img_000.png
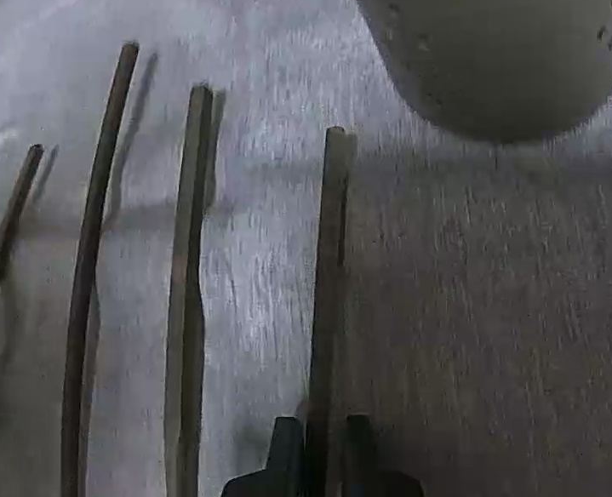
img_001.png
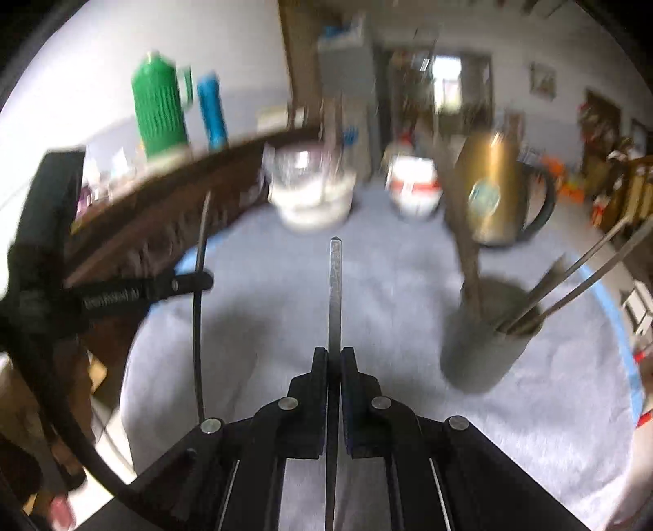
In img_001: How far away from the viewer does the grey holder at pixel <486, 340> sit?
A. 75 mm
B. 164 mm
B. 164 mm
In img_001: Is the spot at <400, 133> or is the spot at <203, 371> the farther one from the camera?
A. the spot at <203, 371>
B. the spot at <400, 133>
B. the spot at <400, 133>
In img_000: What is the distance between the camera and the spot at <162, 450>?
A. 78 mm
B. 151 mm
B. 151 mm
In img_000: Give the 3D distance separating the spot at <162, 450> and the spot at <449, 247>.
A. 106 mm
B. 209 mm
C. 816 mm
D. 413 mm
A. 106 mm
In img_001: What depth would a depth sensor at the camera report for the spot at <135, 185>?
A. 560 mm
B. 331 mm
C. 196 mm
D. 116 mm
B. 331 mm
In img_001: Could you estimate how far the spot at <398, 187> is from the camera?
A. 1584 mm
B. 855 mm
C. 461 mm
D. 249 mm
C. 461 mm
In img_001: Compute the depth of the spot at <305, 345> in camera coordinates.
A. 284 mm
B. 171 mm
A. 284 mm
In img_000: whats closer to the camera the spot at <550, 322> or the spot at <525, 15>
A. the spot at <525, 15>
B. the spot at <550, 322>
A. the spot at <525, 15>
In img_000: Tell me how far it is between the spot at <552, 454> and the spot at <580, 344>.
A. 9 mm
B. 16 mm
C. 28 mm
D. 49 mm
C. 28 mm
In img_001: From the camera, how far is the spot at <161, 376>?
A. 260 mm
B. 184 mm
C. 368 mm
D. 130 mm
A. 260 mm
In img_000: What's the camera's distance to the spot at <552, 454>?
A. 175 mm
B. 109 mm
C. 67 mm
B. 109 mm
